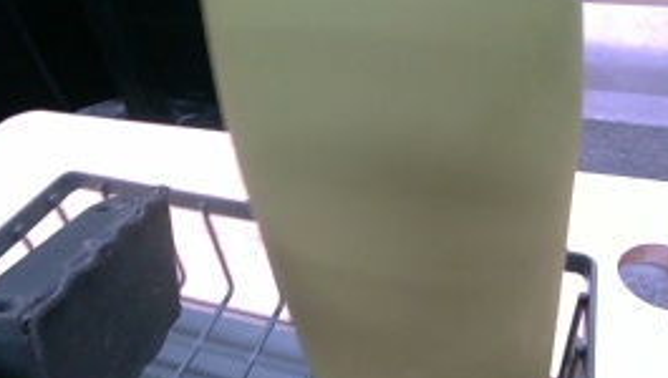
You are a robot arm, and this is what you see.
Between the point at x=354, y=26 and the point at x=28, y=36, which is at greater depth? The point at x=28, y=36.
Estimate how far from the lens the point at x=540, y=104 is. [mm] About 83 millimeters.
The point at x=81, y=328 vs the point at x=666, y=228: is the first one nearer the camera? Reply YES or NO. YES.
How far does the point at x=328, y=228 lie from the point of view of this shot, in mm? About 97 millimeters.
